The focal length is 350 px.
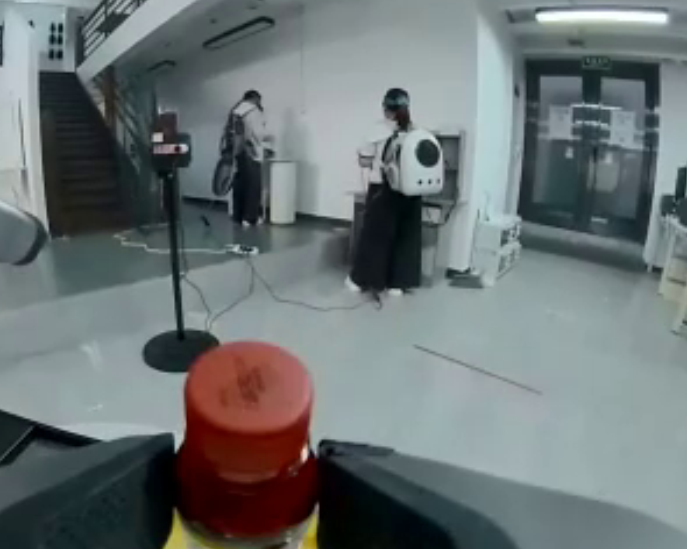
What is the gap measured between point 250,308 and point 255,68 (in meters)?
3.315

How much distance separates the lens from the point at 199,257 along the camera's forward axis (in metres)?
2.472

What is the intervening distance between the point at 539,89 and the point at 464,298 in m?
3.628

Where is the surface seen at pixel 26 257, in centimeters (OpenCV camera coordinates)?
(-13.8, -0.7, 11.4)

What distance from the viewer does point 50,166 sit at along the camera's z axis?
2543mm

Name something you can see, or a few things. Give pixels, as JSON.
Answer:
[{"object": "bottle", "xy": [243, 471]}]

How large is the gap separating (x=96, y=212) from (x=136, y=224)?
0.518 meters

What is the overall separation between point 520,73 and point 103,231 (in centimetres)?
563.5

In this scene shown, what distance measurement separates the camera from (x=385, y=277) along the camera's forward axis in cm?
273.3

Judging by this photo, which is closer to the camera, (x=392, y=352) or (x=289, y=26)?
(x=392, y=352)

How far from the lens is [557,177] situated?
467.7cm

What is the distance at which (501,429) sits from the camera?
144.8 centimetres

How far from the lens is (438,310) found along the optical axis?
262.0 centimetres

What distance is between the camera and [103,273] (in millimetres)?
1957

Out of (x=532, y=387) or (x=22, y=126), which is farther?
(x=22, y=126)

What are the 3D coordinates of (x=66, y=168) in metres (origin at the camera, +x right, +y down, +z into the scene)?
(-3.597, -1.442, 3.562)

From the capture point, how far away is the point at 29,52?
6.698 feet

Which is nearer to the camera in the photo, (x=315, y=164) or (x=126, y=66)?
(x=315, y=164)
